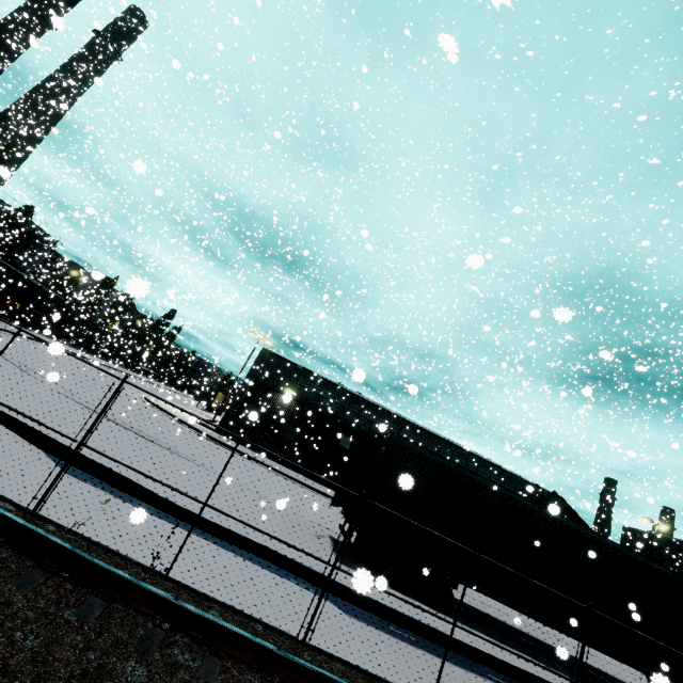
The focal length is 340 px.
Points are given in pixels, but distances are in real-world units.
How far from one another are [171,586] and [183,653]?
136 centimetres

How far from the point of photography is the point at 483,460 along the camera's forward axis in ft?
100

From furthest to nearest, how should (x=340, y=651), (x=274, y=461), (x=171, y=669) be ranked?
1. (x=274, y=461)
2. (x=340, y=651)
3. (x=171, y=669)

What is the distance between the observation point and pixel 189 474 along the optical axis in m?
10.4

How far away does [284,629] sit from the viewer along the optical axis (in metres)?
5.02

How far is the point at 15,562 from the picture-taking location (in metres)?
3.51

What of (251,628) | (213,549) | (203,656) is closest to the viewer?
(203,656)

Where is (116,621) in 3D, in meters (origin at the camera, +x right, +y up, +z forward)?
(-2.24, -2.79, 3.40)

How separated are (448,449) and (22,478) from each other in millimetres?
27858

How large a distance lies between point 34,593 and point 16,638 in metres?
0.60

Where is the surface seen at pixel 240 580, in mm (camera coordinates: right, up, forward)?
(-1723, -4076, 5836)

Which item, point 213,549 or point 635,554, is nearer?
point 213,549

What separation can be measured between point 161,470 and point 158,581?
5506 mm

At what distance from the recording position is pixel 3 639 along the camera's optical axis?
8.81 ft

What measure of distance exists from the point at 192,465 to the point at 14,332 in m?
28.3

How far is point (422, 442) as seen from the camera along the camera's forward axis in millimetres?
30250

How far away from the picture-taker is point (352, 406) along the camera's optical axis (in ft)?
98.6

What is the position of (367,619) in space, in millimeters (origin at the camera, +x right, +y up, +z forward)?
(588, -6249, 7676)

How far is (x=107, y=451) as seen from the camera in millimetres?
8648

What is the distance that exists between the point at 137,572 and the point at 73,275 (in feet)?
235

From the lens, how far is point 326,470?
28.2 meters

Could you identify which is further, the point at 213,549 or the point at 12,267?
the point at 12,267

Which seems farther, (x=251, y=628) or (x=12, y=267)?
(x=12, y=267)
